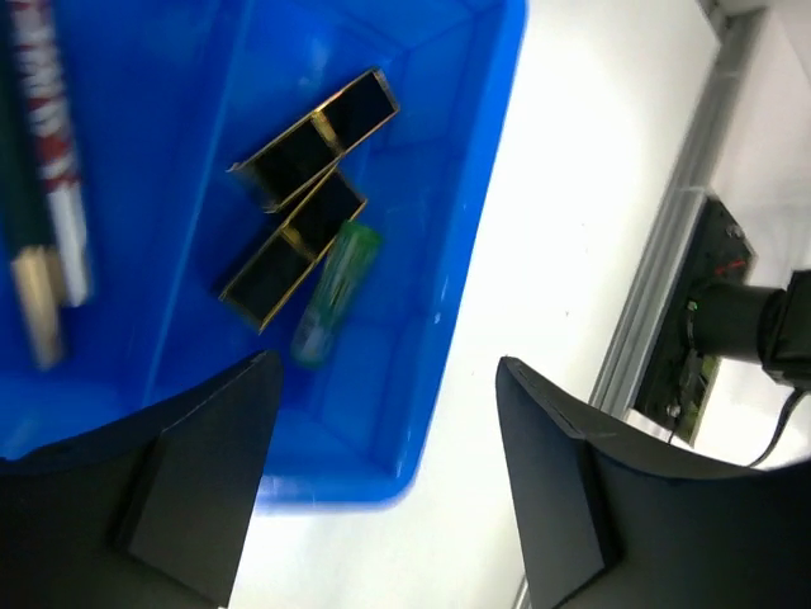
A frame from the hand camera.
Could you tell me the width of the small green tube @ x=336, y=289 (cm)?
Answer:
1.6 cm
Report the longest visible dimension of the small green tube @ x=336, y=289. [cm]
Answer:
6.8 cm
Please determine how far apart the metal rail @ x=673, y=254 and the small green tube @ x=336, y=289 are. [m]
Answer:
0.318 m
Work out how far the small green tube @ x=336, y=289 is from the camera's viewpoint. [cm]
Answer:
21.5 cm
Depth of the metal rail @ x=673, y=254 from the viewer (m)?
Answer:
0.407 m
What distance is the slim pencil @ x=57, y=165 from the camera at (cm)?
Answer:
16.3 cm
